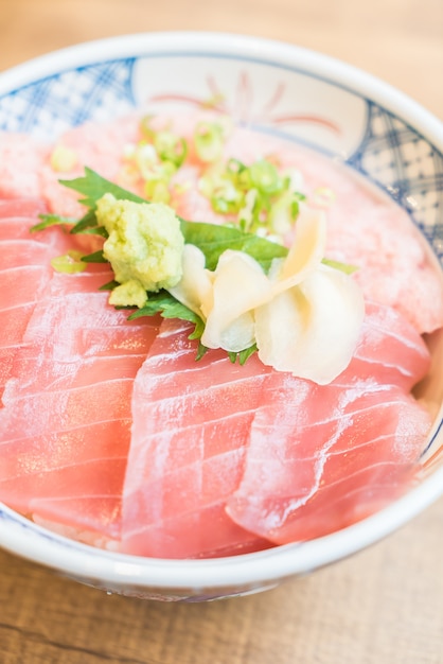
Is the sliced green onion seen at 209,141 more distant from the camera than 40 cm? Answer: no
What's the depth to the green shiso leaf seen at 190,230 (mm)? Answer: 250 mm
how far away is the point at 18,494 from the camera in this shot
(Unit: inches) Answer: 8.5 in
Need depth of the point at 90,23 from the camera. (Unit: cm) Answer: 37.5 cm
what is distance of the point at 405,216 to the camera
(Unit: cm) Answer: 27.0 cm
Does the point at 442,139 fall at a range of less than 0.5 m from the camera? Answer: yes
